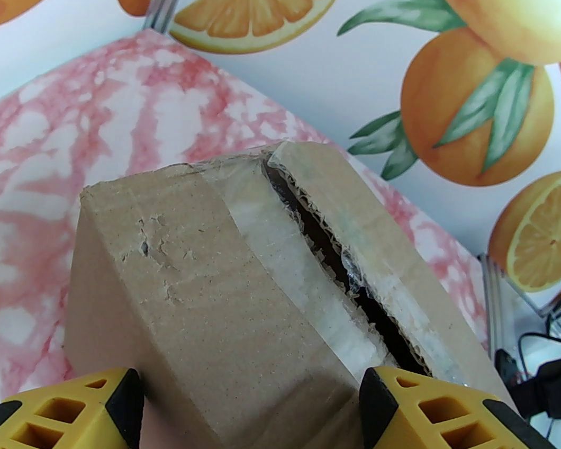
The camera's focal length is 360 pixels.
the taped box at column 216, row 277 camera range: 95mm
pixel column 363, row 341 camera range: 109mm
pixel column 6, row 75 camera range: 272mm
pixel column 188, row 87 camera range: 426mm
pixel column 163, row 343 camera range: 78mm
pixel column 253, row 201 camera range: 119mm
